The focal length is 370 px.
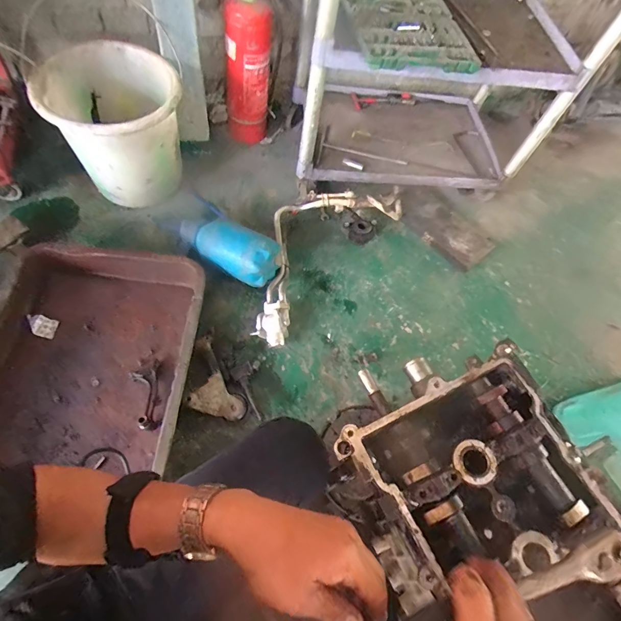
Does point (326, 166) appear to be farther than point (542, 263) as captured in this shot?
No

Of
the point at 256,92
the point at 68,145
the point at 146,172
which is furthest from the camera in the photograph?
the point at 256,92

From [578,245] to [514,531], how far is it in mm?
1274

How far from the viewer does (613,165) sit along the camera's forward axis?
5.821 feet

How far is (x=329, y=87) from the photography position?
1.255 metres

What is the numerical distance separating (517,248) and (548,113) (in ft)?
1.360

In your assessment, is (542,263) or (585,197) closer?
(542,263)

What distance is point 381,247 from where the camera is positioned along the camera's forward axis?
1165 millimetres

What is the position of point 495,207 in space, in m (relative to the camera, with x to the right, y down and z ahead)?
(0.665, -0.371, 1.346)

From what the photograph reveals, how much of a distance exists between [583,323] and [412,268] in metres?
0.542

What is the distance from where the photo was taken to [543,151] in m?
1.426

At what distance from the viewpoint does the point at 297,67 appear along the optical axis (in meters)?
1.206

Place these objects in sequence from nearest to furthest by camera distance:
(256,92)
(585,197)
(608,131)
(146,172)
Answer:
(146,172), (256,92), (585,197), (608,131)

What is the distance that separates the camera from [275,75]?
117.4 cm

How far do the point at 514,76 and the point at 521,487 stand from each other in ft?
3.098

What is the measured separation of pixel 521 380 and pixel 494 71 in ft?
2.629

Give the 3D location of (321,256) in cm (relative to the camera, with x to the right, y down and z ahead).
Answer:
(3.4, -16.1, 111.1)

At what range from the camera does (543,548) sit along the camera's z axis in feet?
1.085

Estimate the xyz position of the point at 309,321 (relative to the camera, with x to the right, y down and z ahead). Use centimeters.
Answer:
(-0.2, 3.0, 99.0)

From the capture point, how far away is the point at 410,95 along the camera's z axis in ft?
4.383

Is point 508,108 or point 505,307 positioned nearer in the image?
point 505,307

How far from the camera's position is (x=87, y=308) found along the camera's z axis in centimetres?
90.0

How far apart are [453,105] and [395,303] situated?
0.835 meters
